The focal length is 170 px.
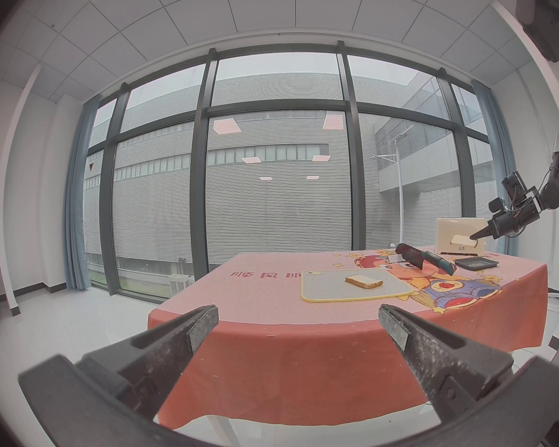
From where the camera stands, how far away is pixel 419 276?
1.296ft

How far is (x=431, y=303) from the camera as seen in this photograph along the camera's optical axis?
249mm

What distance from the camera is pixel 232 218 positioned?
163.0 centimetres

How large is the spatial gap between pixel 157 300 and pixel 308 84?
2.885 m

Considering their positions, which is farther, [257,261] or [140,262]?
[140,262]

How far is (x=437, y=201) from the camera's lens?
1.408 m

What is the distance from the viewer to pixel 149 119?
1.579 meters

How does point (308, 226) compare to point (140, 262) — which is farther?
point (140, 262)

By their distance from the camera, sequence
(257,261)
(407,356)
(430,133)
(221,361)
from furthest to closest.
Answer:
(430,133) → (257,261) → (221,361) → (407,356)

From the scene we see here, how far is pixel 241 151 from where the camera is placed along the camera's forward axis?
5.209 ft

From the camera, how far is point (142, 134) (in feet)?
5.173

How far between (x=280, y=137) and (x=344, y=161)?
643 mm

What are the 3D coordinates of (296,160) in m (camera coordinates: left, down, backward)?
(-0.156, -0.588, -1.551)

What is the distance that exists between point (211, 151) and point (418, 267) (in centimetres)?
183.2

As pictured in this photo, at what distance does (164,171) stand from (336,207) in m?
1.786

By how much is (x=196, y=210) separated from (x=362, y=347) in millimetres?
1604

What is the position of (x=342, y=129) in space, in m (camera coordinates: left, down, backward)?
(-0.597, -0.916, -1.488)

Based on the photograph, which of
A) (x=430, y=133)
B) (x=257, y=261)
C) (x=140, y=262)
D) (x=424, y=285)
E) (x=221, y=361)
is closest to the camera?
(x=221, y=361)

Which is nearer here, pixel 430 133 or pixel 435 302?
pixel 435 302

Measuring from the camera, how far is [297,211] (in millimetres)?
1577

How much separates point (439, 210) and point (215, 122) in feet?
8.304

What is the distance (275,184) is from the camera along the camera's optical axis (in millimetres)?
1581

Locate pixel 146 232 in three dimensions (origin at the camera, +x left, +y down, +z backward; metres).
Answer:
(1.477, 0.105, -1.682)
